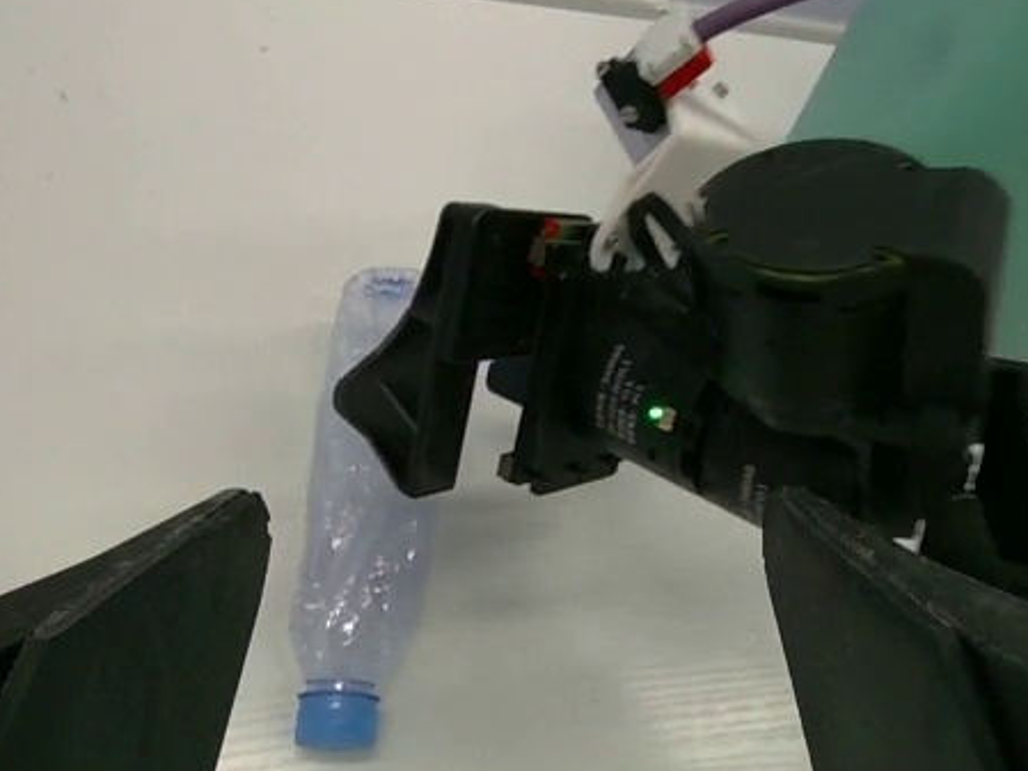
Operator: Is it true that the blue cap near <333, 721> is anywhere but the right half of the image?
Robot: yes
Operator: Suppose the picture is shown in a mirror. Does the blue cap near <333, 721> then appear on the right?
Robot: yes
